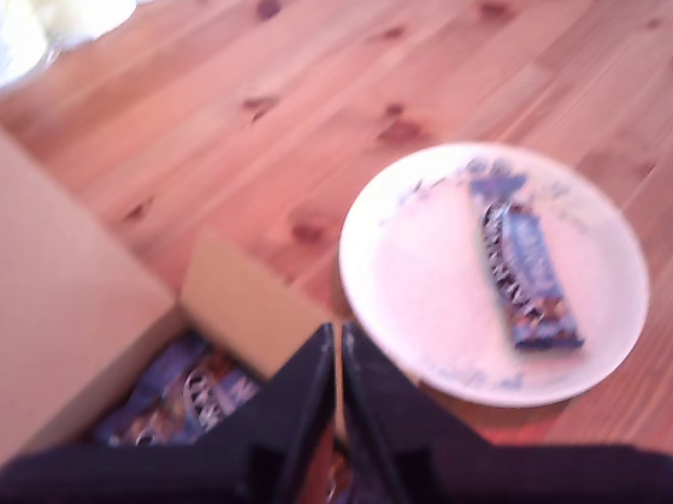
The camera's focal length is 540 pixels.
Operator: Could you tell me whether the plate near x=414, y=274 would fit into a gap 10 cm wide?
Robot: no
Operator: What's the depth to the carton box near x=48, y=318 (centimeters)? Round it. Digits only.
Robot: 27
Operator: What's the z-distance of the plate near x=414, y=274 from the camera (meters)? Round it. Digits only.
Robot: 0.39
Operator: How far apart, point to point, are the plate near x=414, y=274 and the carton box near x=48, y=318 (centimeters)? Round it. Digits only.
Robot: 23
